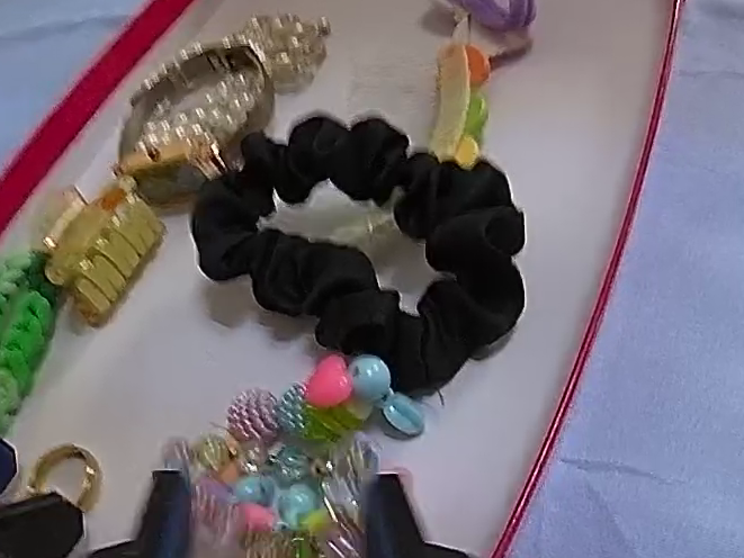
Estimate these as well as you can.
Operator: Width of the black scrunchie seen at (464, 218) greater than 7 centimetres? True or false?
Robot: False
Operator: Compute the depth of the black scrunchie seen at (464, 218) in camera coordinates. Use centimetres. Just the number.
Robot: 14.4
